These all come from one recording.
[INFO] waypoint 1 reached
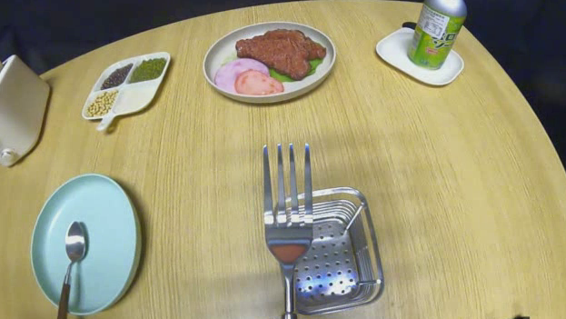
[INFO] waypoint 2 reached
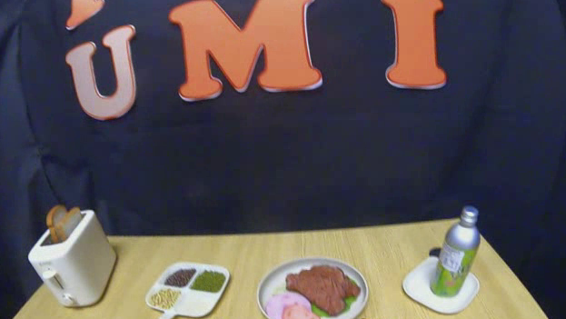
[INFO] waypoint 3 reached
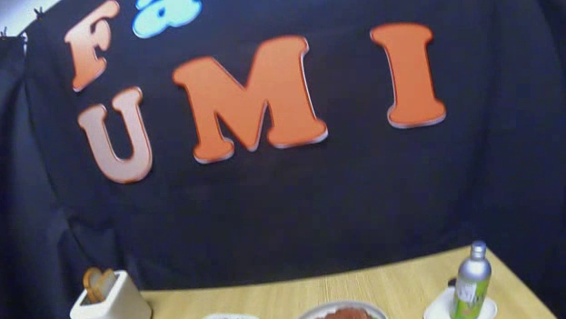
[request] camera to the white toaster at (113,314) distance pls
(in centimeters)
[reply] 49.4 cm, roughly.
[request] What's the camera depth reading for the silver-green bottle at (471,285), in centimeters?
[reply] Close to 37.8 cm.
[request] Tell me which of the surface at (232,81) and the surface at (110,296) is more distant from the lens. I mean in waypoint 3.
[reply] The surface at (232,81) is the more distant one.
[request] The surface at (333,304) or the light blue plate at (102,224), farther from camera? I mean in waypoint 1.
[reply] The light blue plate at (102,224) is further.
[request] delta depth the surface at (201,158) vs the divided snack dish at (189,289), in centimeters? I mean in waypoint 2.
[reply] I'd say 23.3 cm.
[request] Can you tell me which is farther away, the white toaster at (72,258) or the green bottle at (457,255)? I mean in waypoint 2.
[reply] The white toaster is farther.
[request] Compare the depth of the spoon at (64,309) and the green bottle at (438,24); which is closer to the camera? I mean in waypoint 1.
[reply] The spoon is in front.
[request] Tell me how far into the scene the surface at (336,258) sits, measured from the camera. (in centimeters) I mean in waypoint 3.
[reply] 78.7 cm, roughly.
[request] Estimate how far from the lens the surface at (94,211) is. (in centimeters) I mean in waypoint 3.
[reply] The depth is 92.8 cm.
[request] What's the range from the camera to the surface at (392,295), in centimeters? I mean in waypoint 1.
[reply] Close to 26.7 cm.
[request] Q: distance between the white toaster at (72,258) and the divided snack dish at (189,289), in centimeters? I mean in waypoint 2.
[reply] About 26.9 cm.
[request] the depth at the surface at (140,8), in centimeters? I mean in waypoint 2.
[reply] I'd estimate 65.2 cm.
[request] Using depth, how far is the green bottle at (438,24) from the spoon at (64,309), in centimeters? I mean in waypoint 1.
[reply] Roughly 64.1 cm.
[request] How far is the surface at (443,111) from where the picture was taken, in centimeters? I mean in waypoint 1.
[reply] About 37.9 cm from the camera.
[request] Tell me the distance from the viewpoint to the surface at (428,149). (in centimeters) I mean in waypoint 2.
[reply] It's about 68.3 cm away.
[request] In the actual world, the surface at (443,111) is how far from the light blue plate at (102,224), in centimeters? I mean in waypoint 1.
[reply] The distance is about 50.7 cm.
